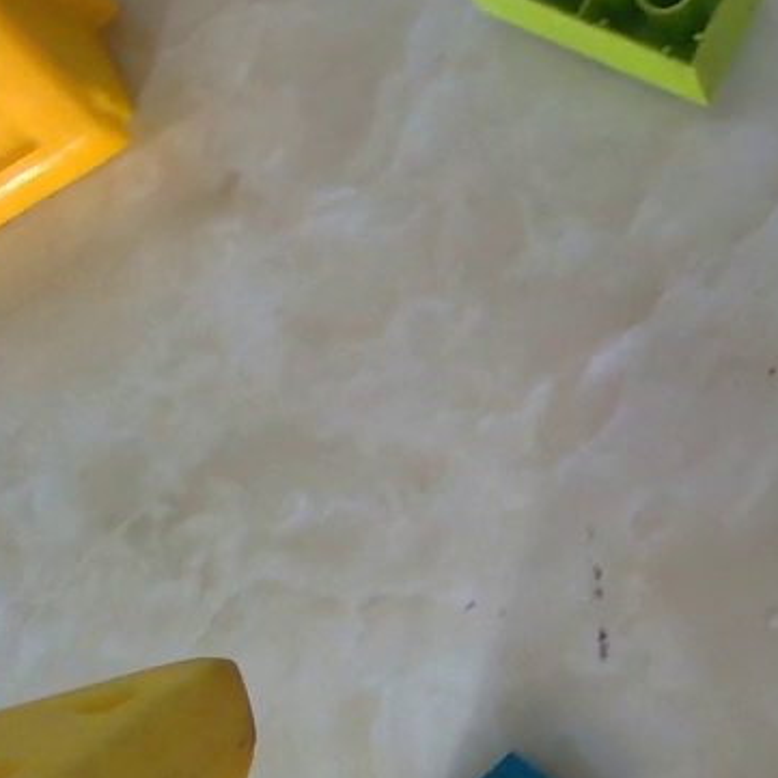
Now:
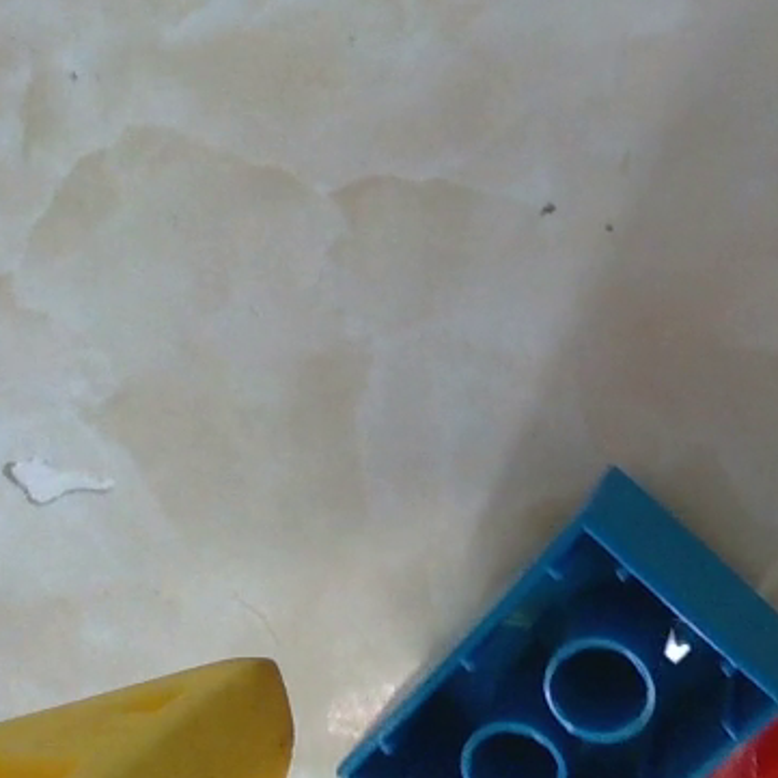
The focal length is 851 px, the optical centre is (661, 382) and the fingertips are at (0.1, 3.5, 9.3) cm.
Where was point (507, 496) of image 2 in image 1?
out of view
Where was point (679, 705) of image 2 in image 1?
out of view
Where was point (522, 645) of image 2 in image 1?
out of view
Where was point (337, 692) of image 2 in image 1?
out of view
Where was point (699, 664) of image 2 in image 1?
out of view
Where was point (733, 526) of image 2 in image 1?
out of view
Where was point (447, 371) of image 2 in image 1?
[421, 702]
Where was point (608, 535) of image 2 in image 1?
out of view
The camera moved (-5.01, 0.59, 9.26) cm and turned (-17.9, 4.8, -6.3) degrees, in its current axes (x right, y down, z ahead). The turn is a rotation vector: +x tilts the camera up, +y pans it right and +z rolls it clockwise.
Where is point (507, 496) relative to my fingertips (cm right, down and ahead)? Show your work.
In image 1: out of view, so can't triangulate
Depth by eye ≈ 11.9 cm
Right of the camera = (x − centre x) × depth / focal length = (507 − 661) × 11.9 / 851 = -2.2 cm
Down from the camera = (y − centre y) × depth / focal length = (496 − 382) × 11.9 / 851 = 1.6 cm
Offset = (right, down, depth) − fingertips = (-2.2, 1.6, 11.9) − (0.1, 3.5, 9.3) = (-2.3, -1.9, 2.6) cm
Between the fingers? no
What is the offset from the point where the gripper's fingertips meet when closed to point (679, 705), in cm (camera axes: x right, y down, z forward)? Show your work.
In image 1: out of view, so can't triangulate
Depth by eye ≈ 10.5 cm
Right of the camera = (x − centre x) × depth / focal length = (679 − 661) × 10.5 / 851 = 0.2 cm
Down from the camera = (y − centre y) × depth / focal length = (705 − 382) × 10.5 / 851 = 4.0 cm
Offset = (right, down, depth) − fingertips = (0.2, 4.0, 10.5) − (0.1, 3.5, 9.3) = (0.1, 0.5, 1.2) cm
Between the fingers? maybe
